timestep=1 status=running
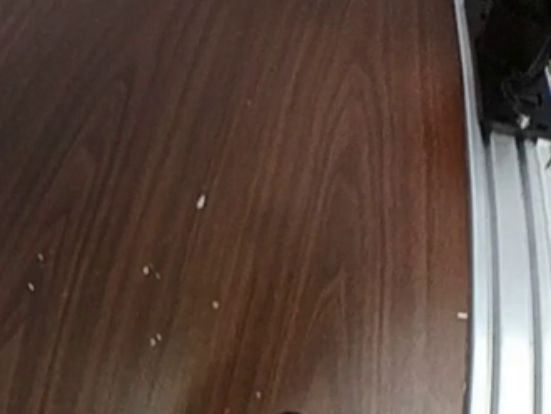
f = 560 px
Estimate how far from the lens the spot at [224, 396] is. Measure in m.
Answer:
approx. 0.296 meters
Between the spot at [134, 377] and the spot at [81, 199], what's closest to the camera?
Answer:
the spot at [134, 377]
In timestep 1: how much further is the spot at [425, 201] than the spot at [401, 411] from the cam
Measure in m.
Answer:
approx. 0.088 meters
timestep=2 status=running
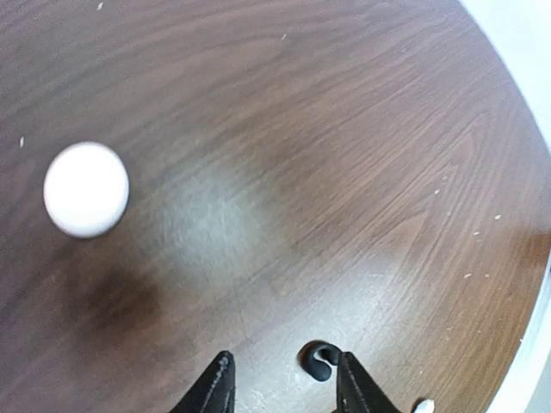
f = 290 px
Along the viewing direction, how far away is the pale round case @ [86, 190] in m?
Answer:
approx. 0.124 meters
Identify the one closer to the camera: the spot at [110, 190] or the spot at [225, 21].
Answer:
the spot at [110, 190]
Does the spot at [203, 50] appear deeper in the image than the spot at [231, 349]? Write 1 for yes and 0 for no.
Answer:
1
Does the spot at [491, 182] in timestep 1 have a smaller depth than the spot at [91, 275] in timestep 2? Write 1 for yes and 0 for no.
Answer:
0
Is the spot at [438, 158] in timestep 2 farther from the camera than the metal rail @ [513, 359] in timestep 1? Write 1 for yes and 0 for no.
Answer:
0
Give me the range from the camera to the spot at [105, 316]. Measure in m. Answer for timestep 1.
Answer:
approx. 0.321 meters
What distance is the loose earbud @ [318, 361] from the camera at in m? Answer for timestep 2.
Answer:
approx. 0.170 meters
